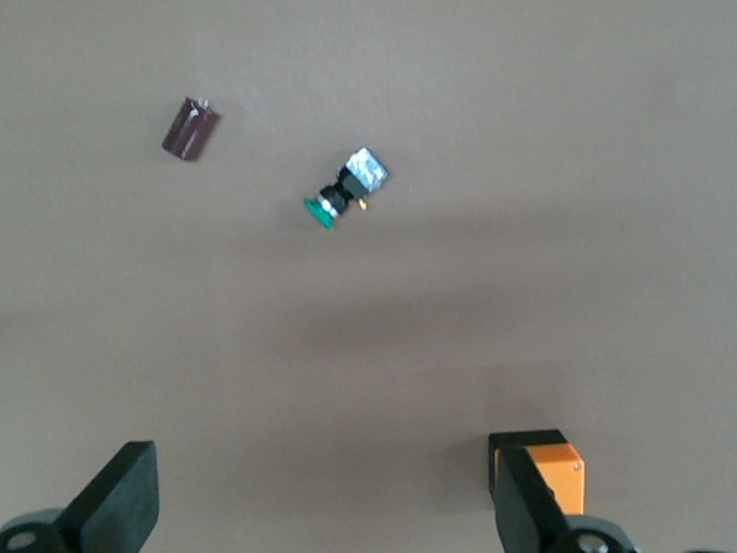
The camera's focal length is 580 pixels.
- the surface at (102,341) distance from viewpoint (cm): 57.6
- viewer distance to the surface at (307,139) (cm): 53.5
- the surface at (311,532) depth value (cm): 62.7
- the surface at (374,233) distance from the surface at (428,244) (cm): 5.3
- camera depth of the surface at (428,244) (cm): 56.0
- the surface at (374,233) depth value (cm): 55.6
- distance from camera to the surface at (597,82) (cm): 52.8
- the surface at (691,354) depth value (cm): 59.0
